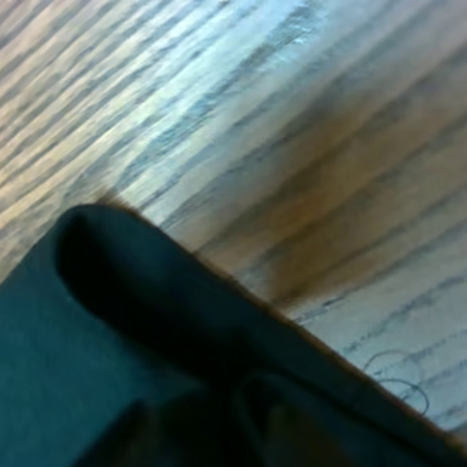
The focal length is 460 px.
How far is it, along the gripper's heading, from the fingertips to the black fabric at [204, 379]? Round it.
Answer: Around 1 in to go.
